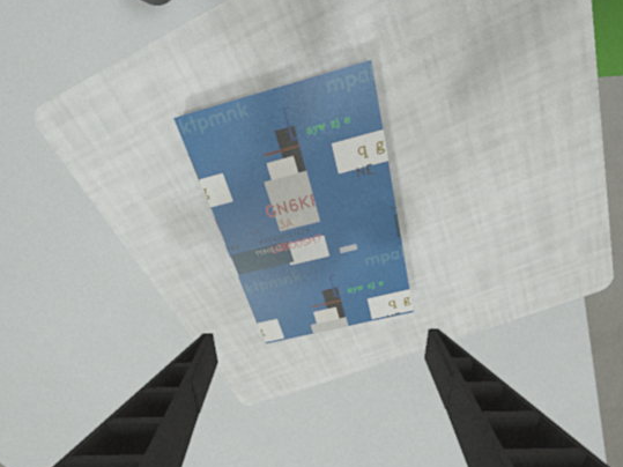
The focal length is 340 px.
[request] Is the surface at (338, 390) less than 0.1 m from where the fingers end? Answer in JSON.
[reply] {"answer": false}
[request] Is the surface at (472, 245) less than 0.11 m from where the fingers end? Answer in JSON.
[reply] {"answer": false}
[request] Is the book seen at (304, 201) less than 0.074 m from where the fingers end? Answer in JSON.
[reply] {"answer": false}
